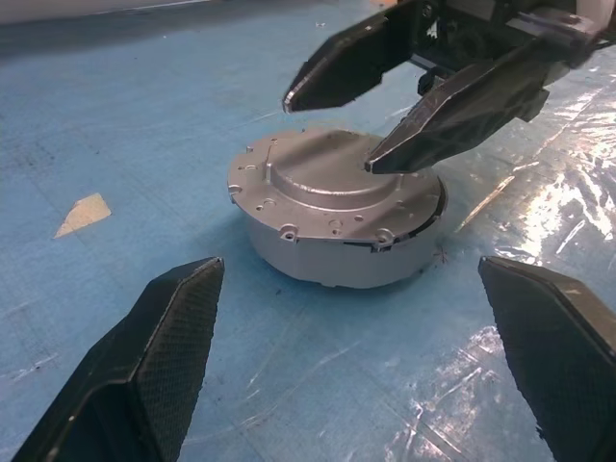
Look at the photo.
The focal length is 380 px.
[request] Is it pixel [380, 448] or the blue table cover located at [144, 107] that's closer to the camera?
[reply] It's pixel [380, 448].
[request] If you measured from the camera, how much farther would pixel [529, 135] be than pixel [304, 248] in m?
[reply] Depth difference is 0.15 m.
[request] Answer this for the image: pixel [574, 47] closer to the camera than pixel [42, 176]?
[reply] yes
[request] How far does the camera sit from pixel [408, 199] in m?
[reply] 0.15 m or so.
